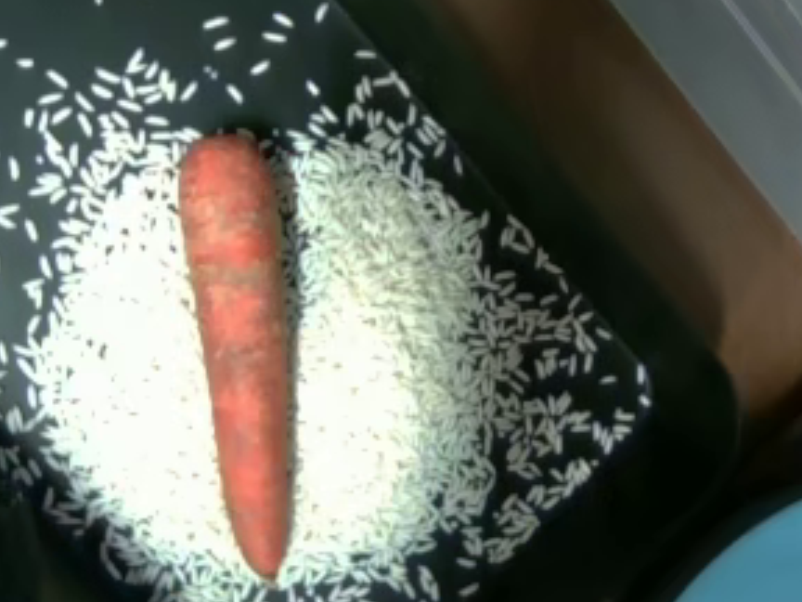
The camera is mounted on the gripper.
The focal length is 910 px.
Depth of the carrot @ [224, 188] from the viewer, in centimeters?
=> approximately 25.3 centimeters
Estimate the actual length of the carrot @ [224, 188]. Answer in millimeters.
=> approximately 128 millimeters
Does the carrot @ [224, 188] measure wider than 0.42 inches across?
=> yep
